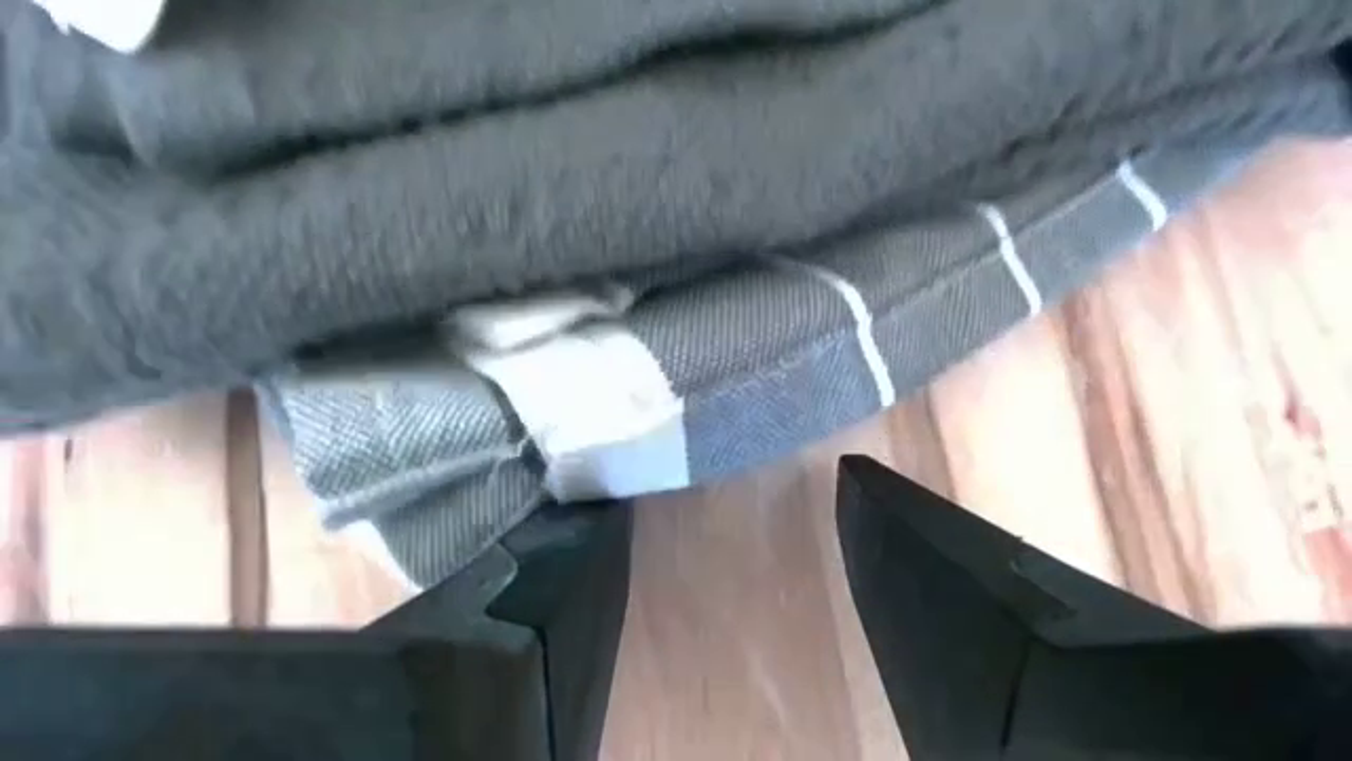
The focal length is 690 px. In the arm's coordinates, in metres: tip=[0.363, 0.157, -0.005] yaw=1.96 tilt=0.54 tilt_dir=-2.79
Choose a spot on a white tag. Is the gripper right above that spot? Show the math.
White tag: at (603, 423)
Where the gripper would land: (741, 500)
Error right in the picture ≈ -0.020 m
Error up in the picture ≈ 0.008 m
Picture right, in the arm's axes = (cos(yaw), sin(yaw)) = (cos(1.96), sin(1.96)) = (-0.379, 0.925)
Picture up, in the arm's axes = (-sin(yaw), cos(yaw)) = (-0.925, -0.379)
Move = error right * picture right + error up * picture up = -0.020 * (-0.379, 0.925) + 0.008 * (-0.925, -0.379) = (0.000, -0.022) m
Target = tip + move = (0.363, 0.157) + (0.000, -0.022) = (0.363, 0.135) m
Length of the move = sqrt(0.000^2 + (-0.022)^2) = 0.022 m
Lined up (within 0.02 m)? 0.022 >= 0.02, so no
